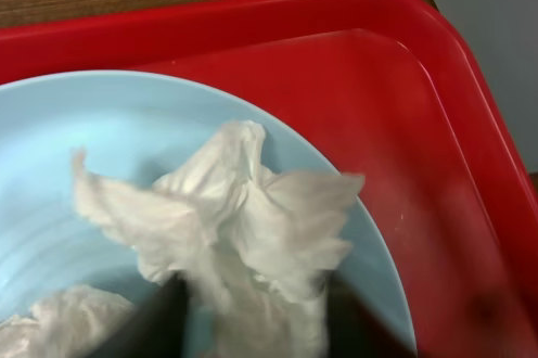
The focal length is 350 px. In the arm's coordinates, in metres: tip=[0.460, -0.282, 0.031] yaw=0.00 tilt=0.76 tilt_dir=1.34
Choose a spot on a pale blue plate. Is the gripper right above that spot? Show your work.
Pale blue plate: at (3, 247)
Where the gripper would land: (249, 287)
Gap right in the image ≈ -0.076 m
Gap up in the image ≈ 0.010 m
Image right, in the arm's axes = (cos(yaw), sin(yaw)) = (cos(0.00), sin(0.00)) = (1.000, 0.000)
Image up, in the arm's axes = (-sin(yaw), cos(yaw)) = (0.000, 1.000)
Move = gap right · image right + gap up · image up = -0.076 · (1.000, 0.000) + 0.010 · (0.000, 1.000) = (-0.076, 0.010) m
Goal = tip + move = (0.460, -0.282) + (-0.076, 0.010) = (0.384, -0.272) m
Length of the move = √((-0.076)² + 0.010²) = 0.077 m
Lined up (within 0.02 m)? 0.077 ≥ 0.02, so no
